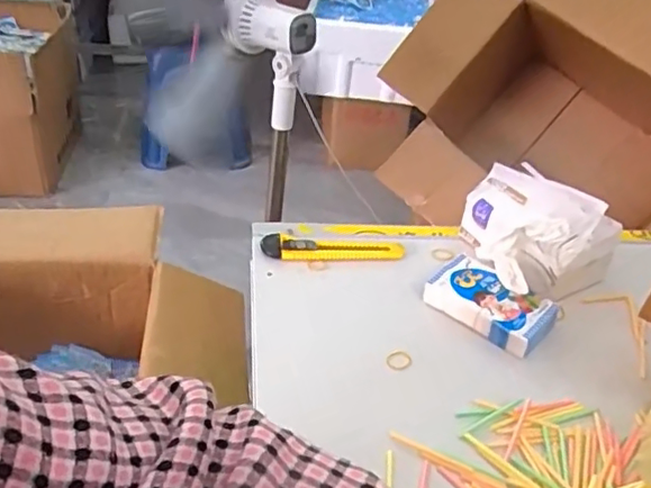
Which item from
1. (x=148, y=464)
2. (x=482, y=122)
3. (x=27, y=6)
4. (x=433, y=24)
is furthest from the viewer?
(x=27, y=6)

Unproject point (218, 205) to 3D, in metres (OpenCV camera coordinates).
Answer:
(-0.321, -0.117, 1.879)

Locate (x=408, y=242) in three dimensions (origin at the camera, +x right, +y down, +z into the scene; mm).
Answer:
(89, -2, 673)

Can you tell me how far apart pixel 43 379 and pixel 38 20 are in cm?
188.6

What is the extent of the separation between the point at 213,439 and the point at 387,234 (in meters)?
0.396

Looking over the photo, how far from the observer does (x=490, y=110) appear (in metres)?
1.259

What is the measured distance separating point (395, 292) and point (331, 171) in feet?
4.980

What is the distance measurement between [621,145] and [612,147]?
1.5 centimetres

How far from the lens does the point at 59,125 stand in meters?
1.829

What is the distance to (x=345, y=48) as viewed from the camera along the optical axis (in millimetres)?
1813

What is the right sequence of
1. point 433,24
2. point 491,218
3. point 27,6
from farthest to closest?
point 27,6 → point 433,24 → point 491,218

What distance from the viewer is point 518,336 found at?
1.799 feet

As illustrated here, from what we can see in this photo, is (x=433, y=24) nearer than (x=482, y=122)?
Yes

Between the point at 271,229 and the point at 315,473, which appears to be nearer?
the point at 315,473

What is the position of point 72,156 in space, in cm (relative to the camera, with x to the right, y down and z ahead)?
(-77.3, -26.6, 189.7)

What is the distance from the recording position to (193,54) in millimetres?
1770

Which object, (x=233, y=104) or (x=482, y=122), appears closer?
(x=482, y=122)

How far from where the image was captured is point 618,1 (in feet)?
3.317

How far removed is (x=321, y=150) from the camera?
2.155 meters

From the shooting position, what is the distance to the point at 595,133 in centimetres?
120.3

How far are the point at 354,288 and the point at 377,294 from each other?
0.075ft

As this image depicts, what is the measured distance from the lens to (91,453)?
0.261m

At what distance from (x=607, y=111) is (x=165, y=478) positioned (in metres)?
1.172
